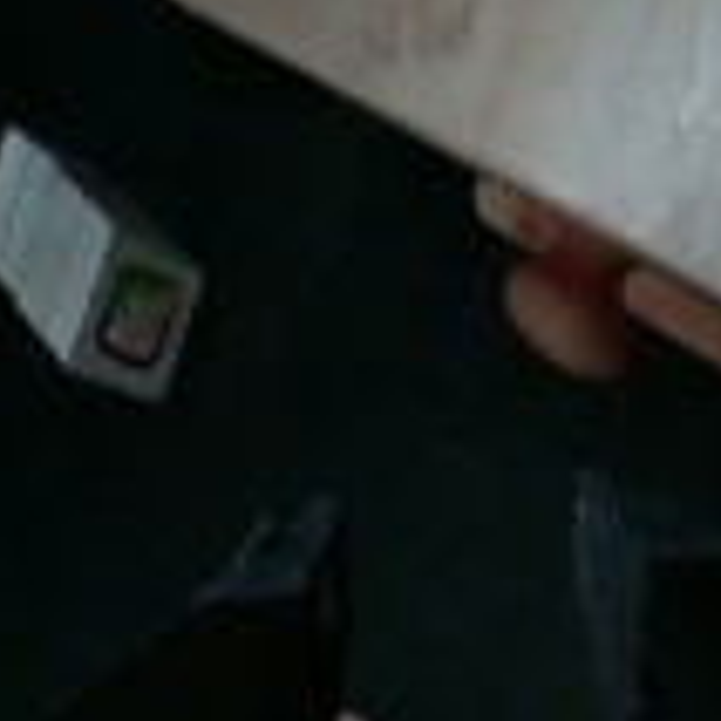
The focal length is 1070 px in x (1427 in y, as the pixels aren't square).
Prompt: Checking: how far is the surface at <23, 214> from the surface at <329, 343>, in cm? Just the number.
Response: 15.6

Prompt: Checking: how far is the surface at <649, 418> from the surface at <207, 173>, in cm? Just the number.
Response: 20.7

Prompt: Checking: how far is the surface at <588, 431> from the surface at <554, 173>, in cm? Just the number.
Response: 13.5

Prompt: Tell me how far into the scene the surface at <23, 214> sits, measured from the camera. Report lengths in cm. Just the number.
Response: 41.9

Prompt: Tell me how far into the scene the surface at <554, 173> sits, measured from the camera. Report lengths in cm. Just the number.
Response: 12.6

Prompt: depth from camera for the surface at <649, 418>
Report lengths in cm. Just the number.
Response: 24.3

